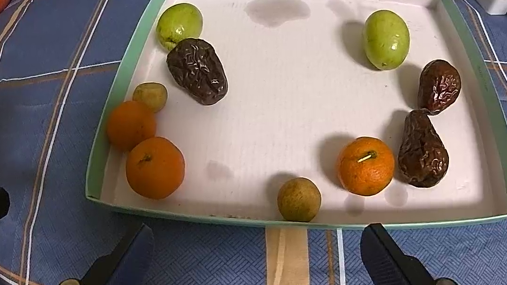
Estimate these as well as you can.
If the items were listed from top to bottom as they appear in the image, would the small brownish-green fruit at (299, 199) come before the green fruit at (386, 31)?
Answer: no
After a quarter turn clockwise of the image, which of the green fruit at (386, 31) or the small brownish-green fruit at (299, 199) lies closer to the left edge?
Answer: the small brownish-green fruit
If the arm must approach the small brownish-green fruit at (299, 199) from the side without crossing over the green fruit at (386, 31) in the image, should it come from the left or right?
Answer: left
